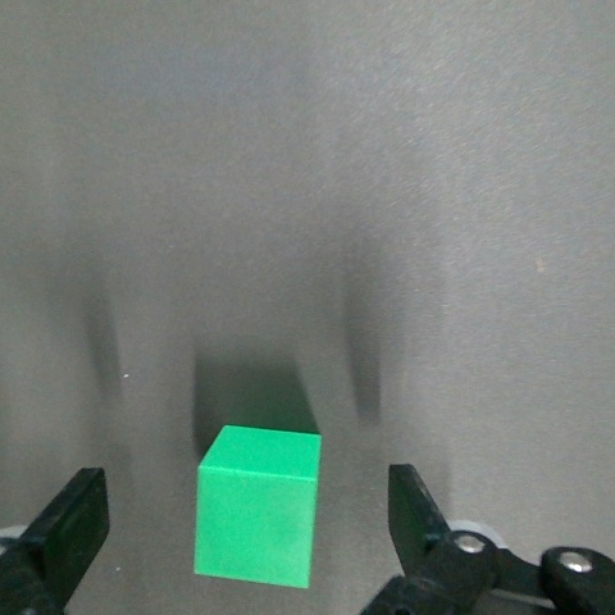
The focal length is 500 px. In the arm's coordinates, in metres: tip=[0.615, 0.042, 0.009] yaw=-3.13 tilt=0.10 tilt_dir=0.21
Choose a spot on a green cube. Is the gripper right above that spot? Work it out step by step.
Green cube: at (258, 474)
Spot straight below the gripper: (249, 500)
Gap right in the picture ≈ 0.006 m
Gap up in the picture ≈ 0.017 m
Picture right, in the arm's axes = (cos(yaw), sin(yaw)) = (cos(-3.13), sin(-3.13)) = (-1.000, -0.012)
Picture up, in the arm's axes = (-sin(yaw), cos(yaw)) = (0.012, -1.000)
Move = gap right × picture right + gap up × picture up = 0.006 × (-1.000, -0.012) + 0.017 × (0.012, -1.000) = (-0.006, -0.017) m
Target = tip + move = (0.615, 0.042) + (-0.006, -0.017) = (0.609, 0.025) m
Length of the move = √((-0.006)² + (-0.017)²) = 0.018 m
Lined up (within 0.02 m)? 0.018 < 0.02, so yes
